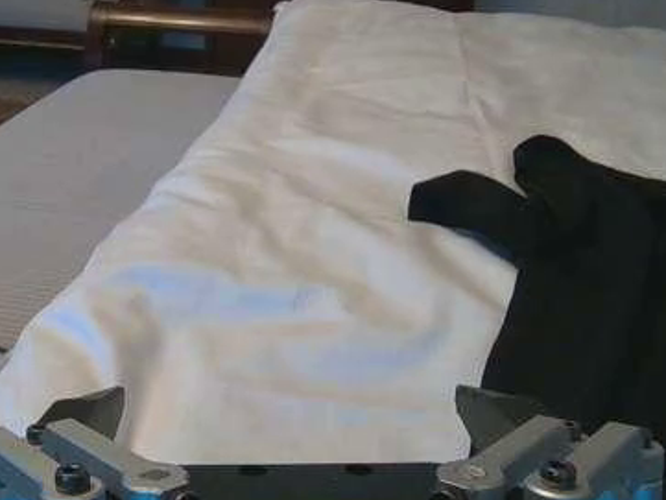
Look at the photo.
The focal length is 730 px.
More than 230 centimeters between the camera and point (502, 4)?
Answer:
yes
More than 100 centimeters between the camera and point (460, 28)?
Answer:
yes
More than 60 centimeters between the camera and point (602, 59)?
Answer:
yes
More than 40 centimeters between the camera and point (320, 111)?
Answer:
yes
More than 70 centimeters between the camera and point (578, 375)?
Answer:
no
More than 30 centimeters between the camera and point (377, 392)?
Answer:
yes
